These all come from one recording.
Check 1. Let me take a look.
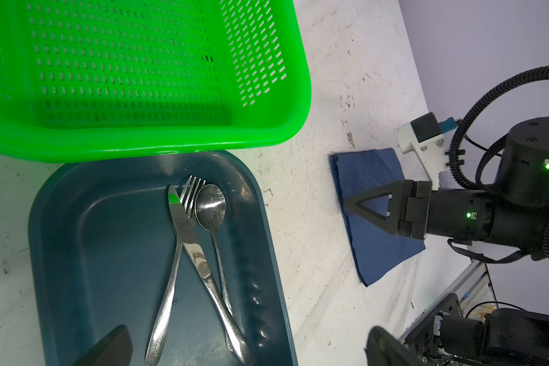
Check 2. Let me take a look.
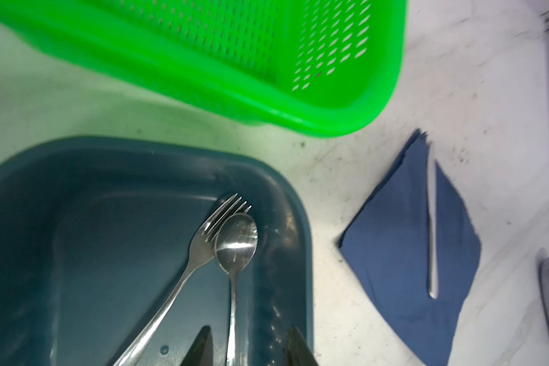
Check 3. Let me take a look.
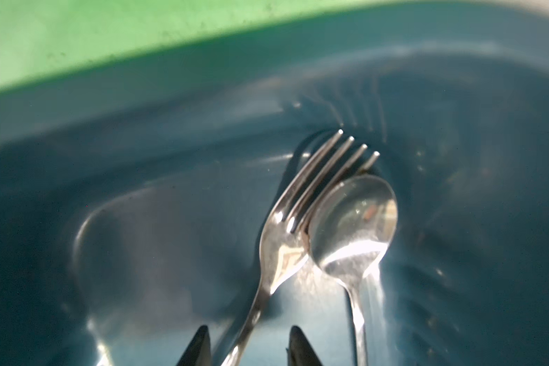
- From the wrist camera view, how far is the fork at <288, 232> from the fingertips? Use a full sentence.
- The gap from the gripper tips to the fork at <288, 232> is around 44 mm.
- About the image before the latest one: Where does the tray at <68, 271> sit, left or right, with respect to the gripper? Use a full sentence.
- To center on the tray at <68, 271>, the arm must translate left.
